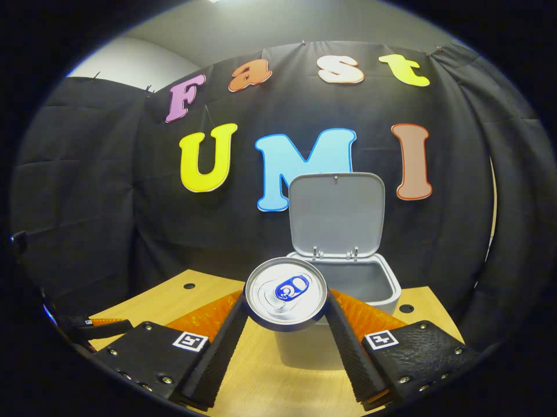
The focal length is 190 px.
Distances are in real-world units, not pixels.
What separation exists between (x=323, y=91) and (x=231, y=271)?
891 mm

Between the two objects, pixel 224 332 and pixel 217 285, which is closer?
pixel 224 332

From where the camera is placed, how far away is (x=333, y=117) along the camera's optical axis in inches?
21.02

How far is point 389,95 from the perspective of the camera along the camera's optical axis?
0.464 m

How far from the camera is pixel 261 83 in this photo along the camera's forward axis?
1.955 feet

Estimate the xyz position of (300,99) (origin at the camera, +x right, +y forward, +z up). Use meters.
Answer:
(0.076, 0.559, 0.451)

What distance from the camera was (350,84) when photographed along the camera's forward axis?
50.3cm

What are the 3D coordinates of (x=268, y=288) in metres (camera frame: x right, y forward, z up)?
(-0.008, 0.125, -0.067)

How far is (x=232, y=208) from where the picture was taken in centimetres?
67.5

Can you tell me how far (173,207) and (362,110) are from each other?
0.883 meters

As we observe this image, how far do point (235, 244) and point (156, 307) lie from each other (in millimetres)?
428

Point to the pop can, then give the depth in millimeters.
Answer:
(286,293), 120 millimeters

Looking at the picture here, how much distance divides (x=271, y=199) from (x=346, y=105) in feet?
1.524

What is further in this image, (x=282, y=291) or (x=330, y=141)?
(x=330, y=141)

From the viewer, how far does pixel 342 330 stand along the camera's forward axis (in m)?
0.082

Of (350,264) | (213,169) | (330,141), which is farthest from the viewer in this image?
(213,169)

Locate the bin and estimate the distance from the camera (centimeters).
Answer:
(370, 281), 34.6 centimeters

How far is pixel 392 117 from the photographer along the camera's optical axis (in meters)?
0.477

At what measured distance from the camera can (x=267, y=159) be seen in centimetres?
60.0
